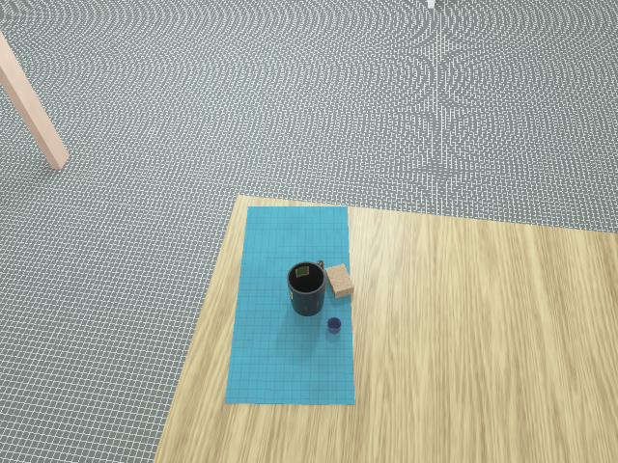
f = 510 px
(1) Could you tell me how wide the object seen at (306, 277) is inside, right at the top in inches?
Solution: 2.7
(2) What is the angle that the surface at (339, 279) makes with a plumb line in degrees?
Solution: 90
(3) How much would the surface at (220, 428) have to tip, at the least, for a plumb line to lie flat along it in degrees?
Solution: 90
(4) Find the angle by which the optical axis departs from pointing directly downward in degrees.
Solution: 37
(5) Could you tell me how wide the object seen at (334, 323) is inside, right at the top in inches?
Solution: 1.1
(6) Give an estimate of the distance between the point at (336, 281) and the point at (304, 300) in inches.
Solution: 4.4
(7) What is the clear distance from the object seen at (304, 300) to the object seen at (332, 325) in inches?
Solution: 1.2
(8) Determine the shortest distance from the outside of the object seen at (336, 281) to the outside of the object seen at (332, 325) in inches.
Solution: 2.1
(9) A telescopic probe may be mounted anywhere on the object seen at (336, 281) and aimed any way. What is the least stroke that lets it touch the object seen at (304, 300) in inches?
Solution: 0.5
